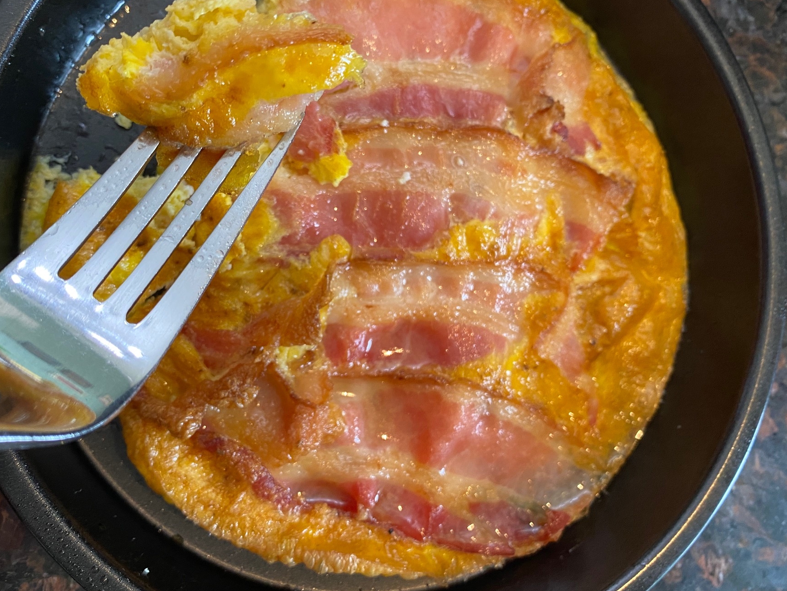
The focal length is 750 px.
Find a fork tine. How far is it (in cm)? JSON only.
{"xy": [211, 254], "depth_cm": 12.0}
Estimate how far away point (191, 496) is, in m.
0.15
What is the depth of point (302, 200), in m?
0.15
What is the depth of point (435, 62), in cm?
16.1
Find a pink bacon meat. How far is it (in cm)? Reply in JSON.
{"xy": [443, 193], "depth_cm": 15.3}
